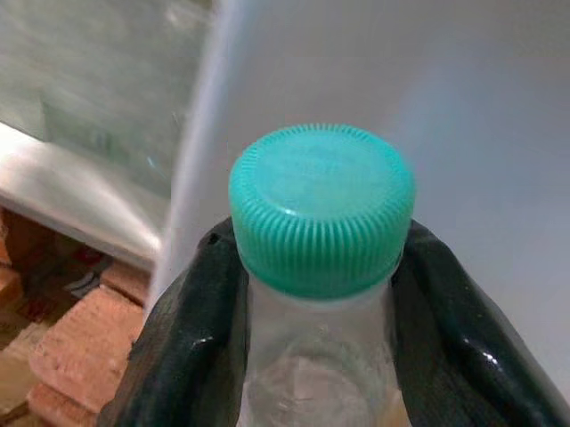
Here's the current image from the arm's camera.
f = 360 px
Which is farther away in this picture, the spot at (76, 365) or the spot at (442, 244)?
spot at (76, 365)
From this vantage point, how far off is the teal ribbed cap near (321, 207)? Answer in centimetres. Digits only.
6.1
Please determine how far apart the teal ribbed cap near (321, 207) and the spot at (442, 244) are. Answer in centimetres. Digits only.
2.8
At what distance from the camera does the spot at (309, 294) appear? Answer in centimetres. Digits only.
6.6
